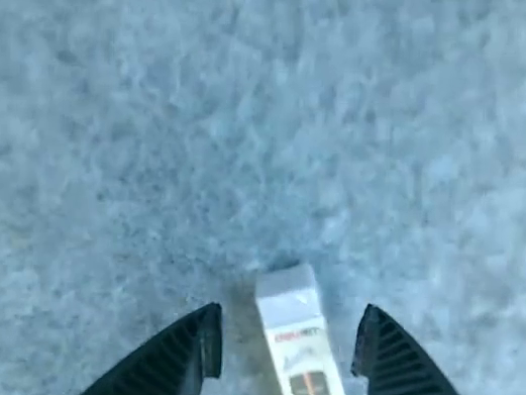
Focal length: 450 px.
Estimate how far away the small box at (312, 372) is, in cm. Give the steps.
True span: about 1.6 cm
Endpoints: (279, 381), (336, 366)
Span in pixels = sqrt((336 - 279)^2 + (381 - 366)^2) = 59 px
Depth = focal length * true span / span in pixels = 450 * 1.6 / 59 = 12.2 cm
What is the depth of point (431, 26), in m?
0.111
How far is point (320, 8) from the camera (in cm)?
10.9
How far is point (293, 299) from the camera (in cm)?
11.4
